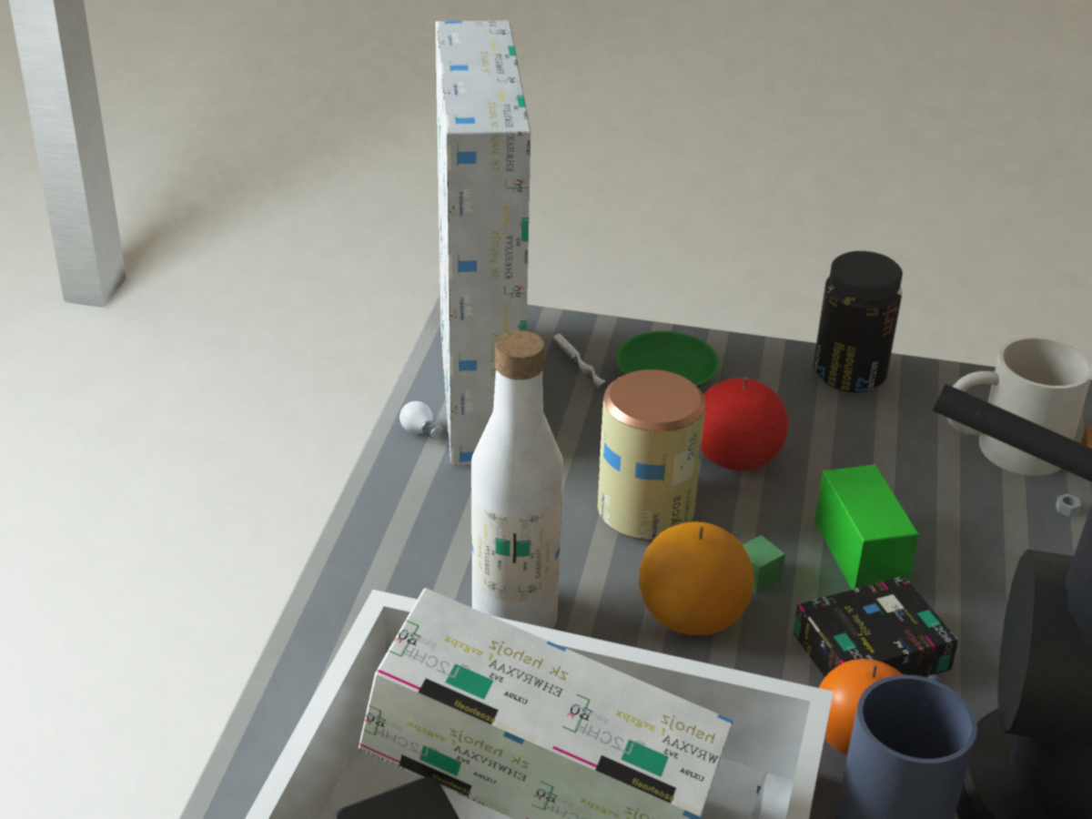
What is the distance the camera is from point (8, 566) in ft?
6.849

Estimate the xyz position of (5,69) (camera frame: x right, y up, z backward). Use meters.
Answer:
(-1.122, 0.706, -3.312)

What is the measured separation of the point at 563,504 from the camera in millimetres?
1229

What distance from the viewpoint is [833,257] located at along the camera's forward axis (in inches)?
109.43

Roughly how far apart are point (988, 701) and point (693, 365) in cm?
42.0

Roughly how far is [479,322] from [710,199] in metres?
1.814

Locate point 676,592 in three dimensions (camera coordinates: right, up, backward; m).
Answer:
(0.088, -0.124, -1.074)

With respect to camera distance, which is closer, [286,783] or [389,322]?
[286,783]

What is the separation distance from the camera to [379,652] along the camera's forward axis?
103.6 cm

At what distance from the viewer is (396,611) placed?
3.360ft

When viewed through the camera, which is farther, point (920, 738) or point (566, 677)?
point (920, 738)

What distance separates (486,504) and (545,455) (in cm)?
5.3

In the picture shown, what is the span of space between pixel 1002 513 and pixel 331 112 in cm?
221.2

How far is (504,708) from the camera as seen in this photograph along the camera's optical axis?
0.870 m

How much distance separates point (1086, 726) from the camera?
880 millimetres

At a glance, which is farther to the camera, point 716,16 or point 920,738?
point 716,16

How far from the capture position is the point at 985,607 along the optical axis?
114.7 centimetres
